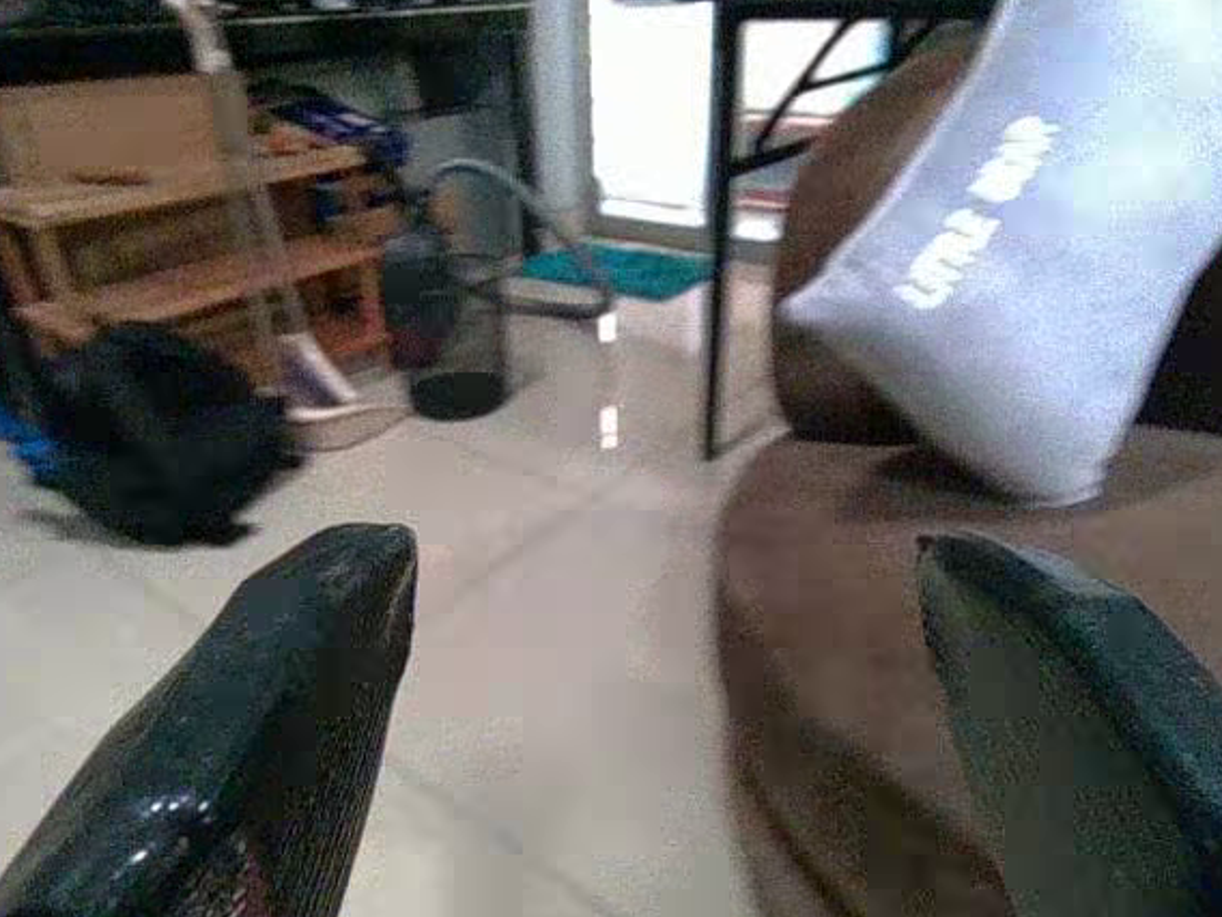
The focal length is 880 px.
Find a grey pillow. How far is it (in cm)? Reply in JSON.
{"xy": [1010, 291], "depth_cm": 50.1}
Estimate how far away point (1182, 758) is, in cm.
6.1
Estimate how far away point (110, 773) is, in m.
0.06
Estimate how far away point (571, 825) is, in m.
0.84
